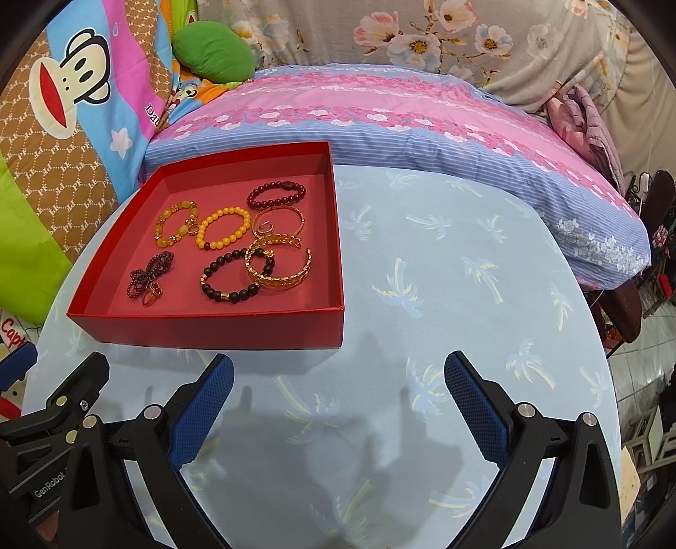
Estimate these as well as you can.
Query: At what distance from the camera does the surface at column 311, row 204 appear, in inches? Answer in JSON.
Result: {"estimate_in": 10.9}
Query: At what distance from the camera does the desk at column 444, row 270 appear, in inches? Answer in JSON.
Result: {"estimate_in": 8.8}
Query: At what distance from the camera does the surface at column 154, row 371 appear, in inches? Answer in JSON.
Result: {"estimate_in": 6.3}
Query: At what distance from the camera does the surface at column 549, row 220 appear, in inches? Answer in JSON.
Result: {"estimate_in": 13.9}
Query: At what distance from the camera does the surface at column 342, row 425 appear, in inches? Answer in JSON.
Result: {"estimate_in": 5.8}
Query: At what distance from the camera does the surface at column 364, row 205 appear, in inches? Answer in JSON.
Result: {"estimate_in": 11.0}
